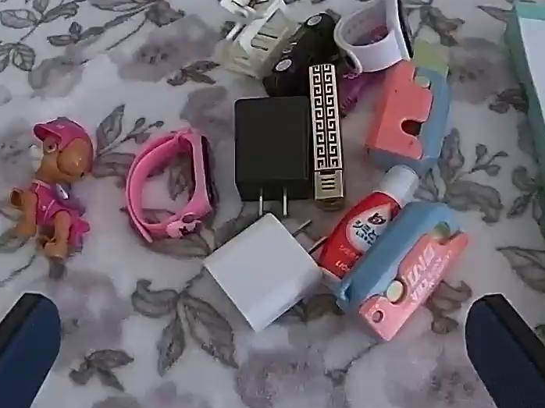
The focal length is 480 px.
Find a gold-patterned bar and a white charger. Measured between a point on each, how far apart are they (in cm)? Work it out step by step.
Gold-patterned bar: at (327, 133), depth ≈ 25.7 cm
White charger: at (263, 271), depth ≈ 21.9 cm
Gap across the image ≈ 7.5 cm
Depth gap = 25.7 - 21.9 = 3.8 cm
Total distance = √(gap across the image² + depth gap²) = √(7.5² + 3.8²) = 8.4 cm
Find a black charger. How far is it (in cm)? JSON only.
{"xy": [272, 157], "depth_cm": 25.0}
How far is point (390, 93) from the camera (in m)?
0.27
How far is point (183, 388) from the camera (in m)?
0.22
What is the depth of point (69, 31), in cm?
36.6
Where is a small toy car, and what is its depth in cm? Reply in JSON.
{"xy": [255, 35], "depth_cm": 29.7}
